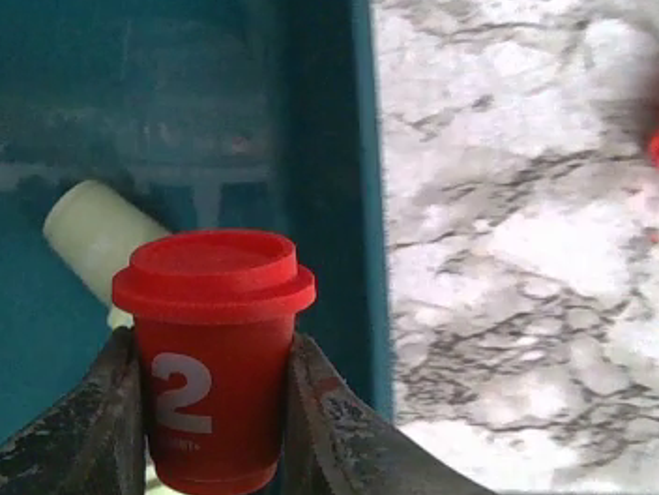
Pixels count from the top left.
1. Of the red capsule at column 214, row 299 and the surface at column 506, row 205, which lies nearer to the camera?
The red capsule at column 214, row 299 is closer to the camera.
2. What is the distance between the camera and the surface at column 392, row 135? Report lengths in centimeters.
26.6 cm, roughly.
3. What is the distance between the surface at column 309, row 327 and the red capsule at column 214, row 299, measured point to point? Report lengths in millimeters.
Close to 117 mm.
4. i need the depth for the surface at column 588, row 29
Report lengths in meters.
The surface at column 588, row 29 sits about 0.289 m away.
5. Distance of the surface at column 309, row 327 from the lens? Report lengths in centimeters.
The depth is 23.1 cm.
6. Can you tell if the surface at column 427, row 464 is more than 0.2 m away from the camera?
no
